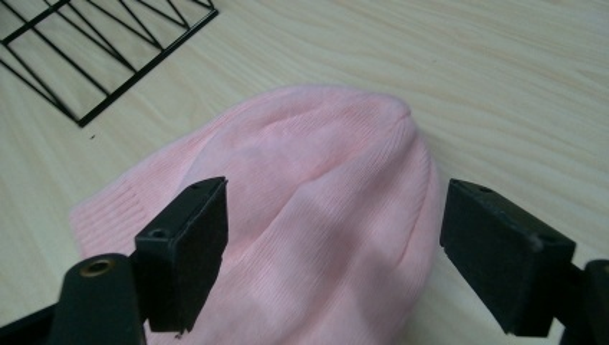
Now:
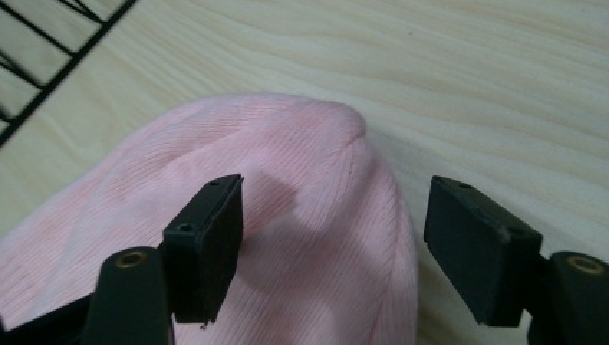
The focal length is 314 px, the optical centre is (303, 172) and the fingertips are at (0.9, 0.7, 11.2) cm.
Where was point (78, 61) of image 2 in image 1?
[166, 55]
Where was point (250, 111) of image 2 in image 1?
[330, 95]
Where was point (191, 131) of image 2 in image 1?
[288, 105]
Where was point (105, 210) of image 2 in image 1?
[221, 151]
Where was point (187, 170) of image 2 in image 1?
[281, 131]
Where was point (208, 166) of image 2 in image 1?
[297, 129]
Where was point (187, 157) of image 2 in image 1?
[281, 122]
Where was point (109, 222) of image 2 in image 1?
[225, 158]
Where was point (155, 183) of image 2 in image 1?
[258, 137]
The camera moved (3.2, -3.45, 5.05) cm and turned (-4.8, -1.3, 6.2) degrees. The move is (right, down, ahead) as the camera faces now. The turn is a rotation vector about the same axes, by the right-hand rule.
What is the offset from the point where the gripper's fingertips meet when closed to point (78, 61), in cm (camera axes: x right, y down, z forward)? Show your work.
Same point in image 1: (166, 55)
Lens distortion: small
With the camera's turn undone = (166, 55) rotated by (4.8, 1.3, -6.2) degrees = (156, 41)
Shift in x = 156 - 78 = 78 px
Pixels from centre = 156 - 303 = -147 px
Depth = (focal length * move right - pixels from centre * move ahead) / shift = (314 * 3.2 - (-147) * 5.05) / 78 = (1004.8 - (-742.35)) / 78 = 1747.15 / 78 = 22.4 cm
Right of the camera: about -16.3 cm
Down from the camera: about -8.0 cm
Offset = (right, down, depth) - fingertips = (-16.3, -8.0, 22.4) - (0.9, 0.7, 11.2) = (-17.2, -8.7, 11.2) cm
Between the fingers? no
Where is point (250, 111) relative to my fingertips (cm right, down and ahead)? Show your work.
Same point in image 1: (330, 95)
Lens distortion: small
With the camera's turn undone = (330, 95) rotated by (4.8, 1.3, -6.2) degrees = (328, 63)
Shift in x = 328 - 250 = 78 px
Pixels from centre = 328 - 303 = 25 px
Depth = (focal length * move right - pixels from centre * move ahead) / shift = (314 * 3.2 - 25 * 5.05) / 78 = (1004.8 - 126.25) / 78 = 878.55 / 78 = 11.3 cm
Right of the camera = (x - centre x) * depth / focal length = (250 - 303) * 11.3 / 314 = -1.9 cm
Down from the camera = (y - centre y) * depth / focal length = (111 - 172) * 11.3 / 314 = -2.2 cm
Offset = (right, down, depth) - fingertips = (-1.9, -2.2, 11.3) - (0.9, 0.7, 11.2) = (-2.8, -2.9, 0.1) cm
Between the fingers? no
